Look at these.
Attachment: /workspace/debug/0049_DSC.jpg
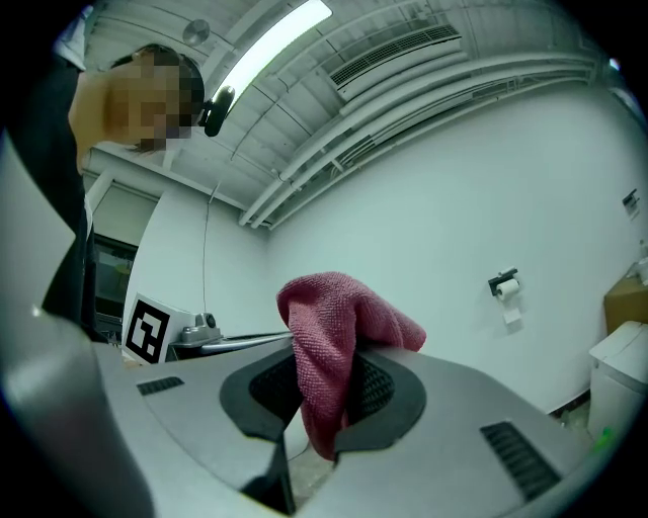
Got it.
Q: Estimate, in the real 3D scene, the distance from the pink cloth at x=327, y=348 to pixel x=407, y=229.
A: The real-world distance between the pink cloth at x=327, y=348 and pixel x=407, y=229 is approximately 1.189 metres.
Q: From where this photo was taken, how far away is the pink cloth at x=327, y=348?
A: The pink cloth at x=327, y=348 lies at roughly 0.074 metres from the camera.
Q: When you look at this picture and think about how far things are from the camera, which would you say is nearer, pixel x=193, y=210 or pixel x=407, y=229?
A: Out of pixel x=193, y=210 and pixel x=407, y=229, closest to the camera is pixel x=407, y=229.
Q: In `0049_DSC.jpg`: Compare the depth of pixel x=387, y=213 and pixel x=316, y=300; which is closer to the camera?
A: Of pixel x=387, y=213 and pixel x=316, y=300, the camera is closer to pixel x=316, y=300.
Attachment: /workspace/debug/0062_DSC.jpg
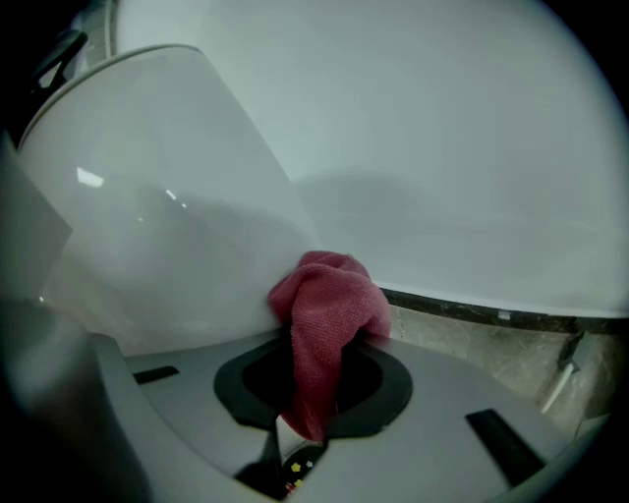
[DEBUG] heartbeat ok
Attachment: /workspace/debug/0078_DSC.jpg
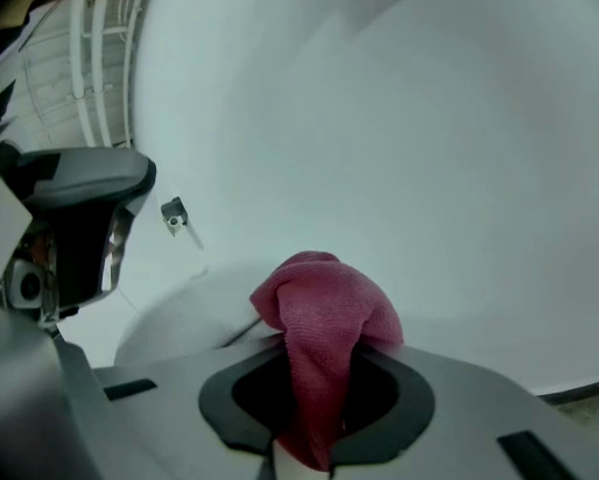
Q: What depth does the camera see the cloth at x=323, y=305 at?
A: In camera coordinates, the cloth at x=323, y=305 has a depth of 0.086 metres.
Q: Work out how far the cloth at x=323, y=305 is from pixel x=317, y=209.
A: Pixel x=317, y=209 lies at a distance from the cloth at x=323, y=305 of about 0.218 metres.
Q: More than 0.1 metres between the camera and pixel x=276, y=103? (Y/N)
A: Y
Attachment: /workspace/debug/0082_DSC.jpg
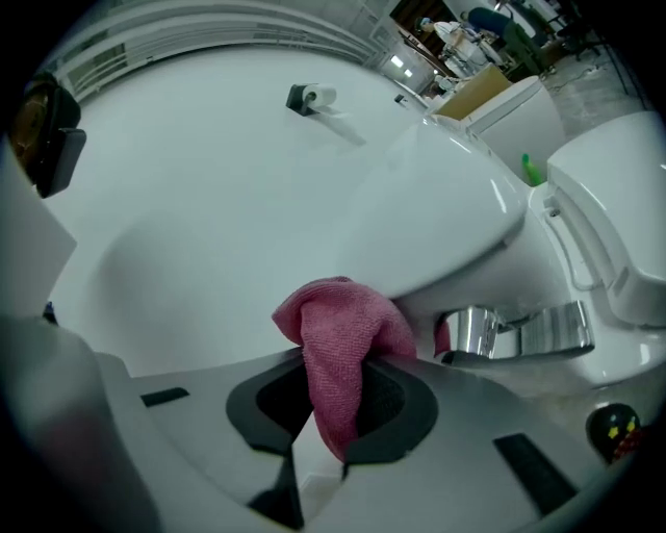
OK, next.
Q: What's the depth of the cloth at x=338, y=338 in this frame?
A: The cloth at x=338, y=338 has a depth from the camera of 0.081 metres.
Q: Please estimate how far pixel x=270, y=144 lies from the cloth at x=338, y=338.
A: The real-world distance between pixel x=270, y=144 and the cloth at x=338, y=338 is approximately 0.516 metres.
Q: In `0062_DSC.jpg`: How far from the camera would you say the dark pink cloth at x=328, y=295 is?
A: The z-distance from the camera to the dark pink cloth at x=328, y=295 is 0.090 metres.
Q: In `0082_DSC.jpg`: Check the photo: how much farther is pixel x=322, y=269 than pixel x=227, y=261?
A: Relative to the camera, pixel x=322, y=269 is deeper than pixel x=227, y=261 by 0.071 metres.
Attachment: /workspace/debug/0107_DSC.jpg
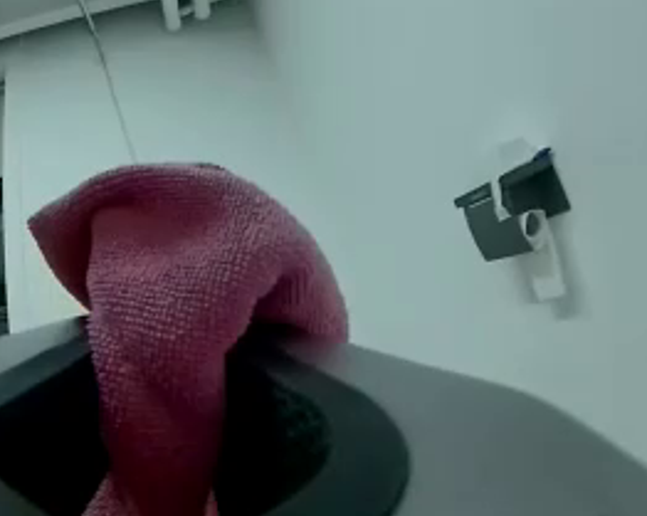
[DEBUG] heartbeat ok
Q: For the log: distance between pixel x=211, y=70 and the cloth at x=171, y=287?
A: The Euclidean distance from pixel x=211, y=70 to the cloth at x=171, y=287 measures 1.982 metres.
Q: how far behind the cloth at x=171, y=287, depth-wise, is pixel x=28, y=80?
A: Along the viewing axis, pixel x=28, y=80 lies beyond the cloth at x=171, y=287 by 1.347 metres.
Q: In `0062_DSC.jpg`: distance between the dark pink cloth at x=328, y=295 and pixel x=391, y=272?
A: distance from the dark pink cloth at x=328, y=295 to pixel x=391, y=272 is roughly 0.296 metres
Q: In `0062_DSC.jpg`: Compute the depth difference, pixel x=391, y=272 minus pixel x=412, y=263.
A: The distance from the camera to pixel x=391, y=272 minus the distance to pixel x=412, y=263 comes out to 0.056 metres.
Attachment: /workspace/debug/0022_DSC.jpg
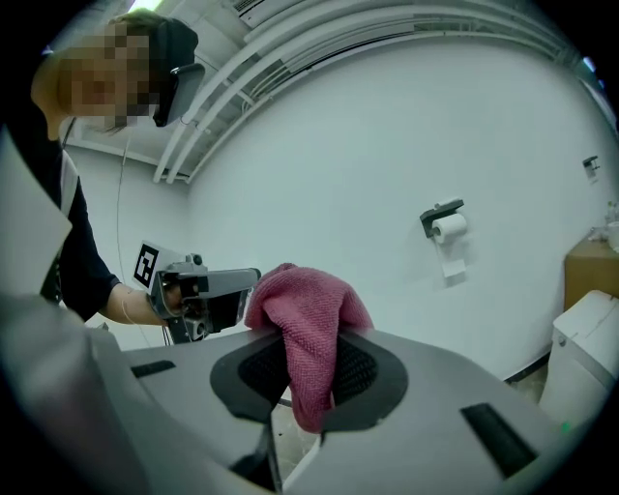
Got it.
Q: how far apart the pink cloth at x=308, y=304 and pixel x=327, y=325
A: Measured point to point, the pink cloth at x=308, y=304 and pixel x=327, y=325 are 0.018 metres apart.
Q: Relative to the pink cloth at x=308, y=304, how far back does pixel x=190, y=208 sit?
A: Measured from the camera, pixel x=190, y=208 sits behind the pink cloth at x=308, y=304 by 1.470 metres.
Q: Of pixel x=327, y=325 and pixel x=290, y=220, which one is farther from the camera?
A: Of pixel x=290, y=220 and pixel x=327, y=325, the one with the larger depth is pixel x=290, y=220.
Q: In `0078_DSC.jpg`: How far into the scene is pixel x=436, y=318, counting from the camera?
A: Pixel x=436, y=318 sits 0.216 metres from the camera.
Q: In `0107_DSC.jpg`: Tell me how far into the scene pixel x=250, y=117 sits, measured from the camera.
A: The distance from the camera to pixel x=250, y=117 comes out to 1.753 metres.
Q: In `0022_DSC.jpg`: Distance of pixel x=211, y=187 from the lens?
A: The z-distance from the camera to pixel x=211, y=187 is 1.308 metres.
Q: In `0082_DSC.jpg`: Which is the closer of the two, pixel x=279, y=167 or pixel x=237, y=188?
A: Of pixel x=279, y=167 and pixel x=237, y=188, the camera is closer to pixel x=237, y=188.
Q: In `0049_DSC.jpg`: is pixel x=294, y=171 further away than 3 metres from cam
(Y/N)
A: N
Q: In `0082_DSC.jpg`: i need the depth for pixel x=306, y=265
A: The estimated depth of pixel x=306, y=265 from the camera is 0.312 metres.
